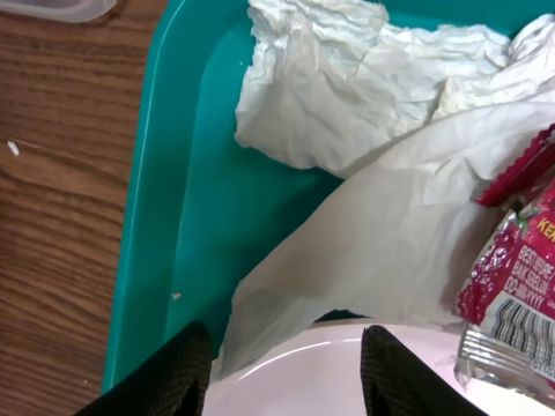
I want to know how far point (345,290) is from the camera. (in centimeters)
10.7 centimeters.

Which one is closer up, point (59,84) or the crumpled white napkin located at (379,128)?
The crumpled white napkin located at (379,128).

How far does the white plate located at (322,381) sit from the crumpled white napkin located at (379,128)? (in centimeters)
8.8 centimeters.

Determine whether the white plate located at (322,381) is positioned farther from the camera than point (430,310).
Yes.

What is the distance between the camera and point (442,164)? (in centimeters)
10.2 centimeters.

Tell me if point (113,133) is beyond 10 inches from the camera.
No.

